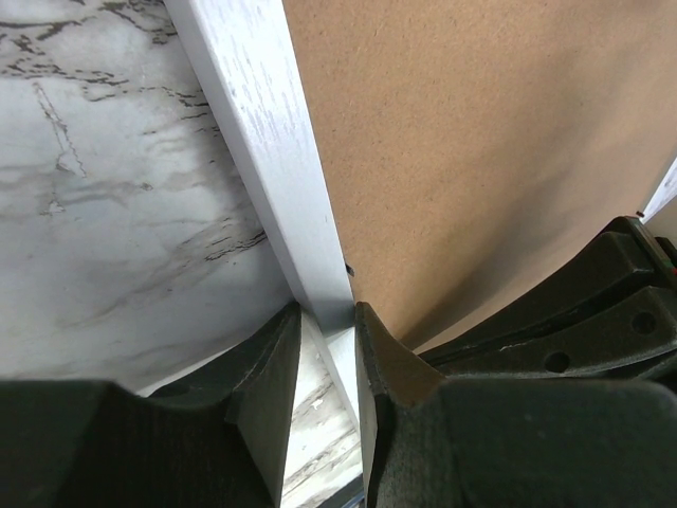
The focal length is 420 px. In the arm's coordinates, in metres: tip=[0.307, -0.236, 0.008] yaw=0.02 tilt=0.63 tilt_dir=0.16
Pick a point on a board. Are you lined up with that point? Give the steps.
Board: pixel (476, 139)
Going straight down, the gripper lands at: (323, 311)
Error right in the image ≈ 0.068 m
Error up in the image ≈ 0.046 m
Image right, in the arm's axes = (cos(yaw), sin(yaw)) = (cos(0.02), sin(0.02)) = (1.000, 0.020)
Image up, in the arm's axes = (-sin(yaw), cos(yaw)) = (-0.020, 1.000)
Move = error right × image right + error up × image up = 0.068 × (1.000, 0.020) + 0.046 × (-0.020, 1.000) = (0.067, 0.047) m
Goal = tip + move = (0.307, -0.236) + (0.067, 0.047) = (0.374, -0.189) m
Distance to move = √(0.067² + 0.047²) = 0.082 m
Lined up (within 0.02 m)? 0.082 ≥ 0.02, so no
